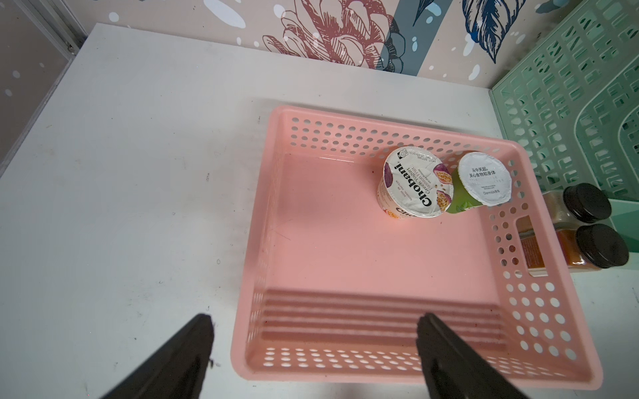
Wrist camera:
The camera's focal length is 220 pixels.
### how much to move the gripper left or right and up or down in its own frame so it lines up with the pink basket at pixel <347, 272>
Right by 4.0cm / down by 12.5cm

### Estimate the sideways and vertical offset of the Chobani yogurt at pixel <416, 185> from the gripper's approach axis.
Right by 12.7cm / down by 3.0cm

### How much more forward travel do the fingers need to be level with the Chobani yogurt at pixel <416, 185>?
19.7cm

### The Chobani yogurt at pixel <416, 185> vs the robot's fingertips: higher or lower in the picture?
Higher

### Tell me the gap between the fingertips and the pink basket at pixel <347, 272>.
20.2cm

